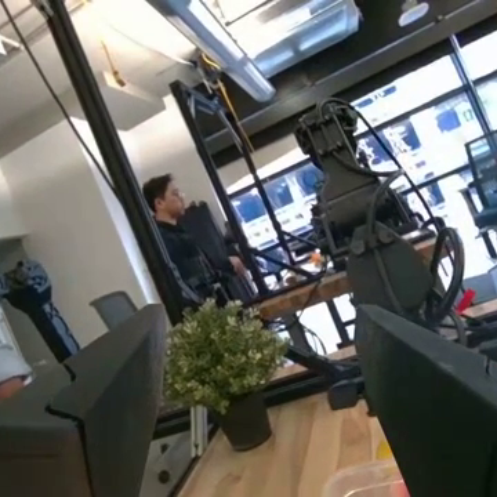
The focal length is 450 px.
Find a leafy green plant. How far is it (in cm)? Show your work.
Position in the image: (224, 351)
Edges: (211, 408), (237, 302)
Apparent size = √((237 − 211)² + (408 − 302)²) = 109 px
Actual size ≈ 15.9 cm
Depth = focal length × actual size ÷ apparent size = 450 × 15.9 ÷ 109 = 65.6 cm
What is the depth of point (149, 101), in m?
4.18
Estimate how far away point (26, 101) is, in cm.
383.0
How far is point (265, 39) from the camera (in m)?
3.73
